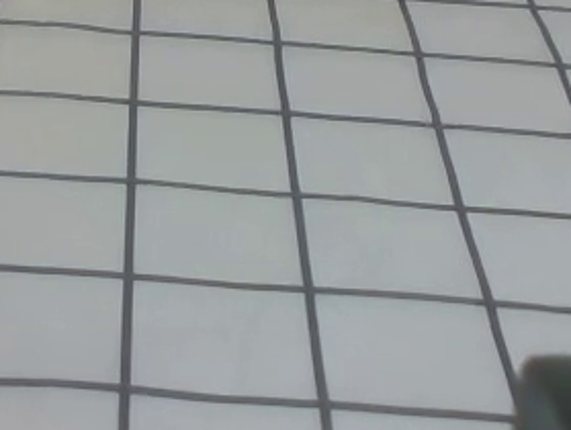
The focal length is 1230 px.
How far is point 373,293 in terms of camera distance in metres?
0.33

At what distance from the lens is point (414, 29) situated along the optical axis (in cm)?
43.2

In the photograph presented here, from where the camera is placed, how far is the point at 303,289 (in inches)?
12.76

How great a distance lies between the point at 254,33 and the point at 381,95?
49 mm

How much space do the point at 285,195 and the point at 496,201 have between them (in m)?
0.06

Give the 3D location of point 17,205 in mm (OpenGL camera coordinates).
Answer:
(-73, 3, -331)

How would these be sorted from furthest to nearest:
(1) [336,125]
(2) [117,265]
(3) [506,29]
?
(3) [506,29], (1) [336,125], (2) [117,265]

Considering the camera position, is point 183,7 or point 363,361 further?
point 183,7

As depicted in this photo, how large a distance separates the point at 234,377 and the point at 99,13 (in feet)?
0.54

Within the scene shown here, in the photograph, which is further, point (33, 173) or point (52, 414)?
point (33, 173)

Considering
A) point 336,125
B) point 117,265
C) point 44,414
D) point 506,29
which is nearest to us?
point 44,414

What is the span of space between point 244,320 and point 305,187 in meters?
0.06

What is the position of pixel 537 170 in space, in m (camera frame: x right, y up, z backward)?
(0.074, 0.013, -0.380)

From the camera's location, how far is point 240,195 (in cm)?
35.0

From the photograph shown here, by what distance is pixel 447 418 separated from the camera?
0.979ft

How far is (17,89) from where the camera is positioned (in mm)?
372

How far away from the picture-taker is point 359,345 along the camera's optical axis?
1.024 ft

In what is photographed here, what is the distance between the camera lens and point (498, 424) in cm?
30.0

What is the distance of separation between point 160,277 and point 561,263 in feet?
0.36

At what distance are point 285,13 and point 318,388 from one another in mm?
171

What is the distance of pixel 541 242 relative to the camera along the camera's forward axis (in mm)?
354

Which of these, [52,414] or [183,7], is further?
[183,7]

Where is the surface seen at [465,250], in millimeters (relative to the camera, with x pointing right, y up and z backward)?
(49, -10, -347)
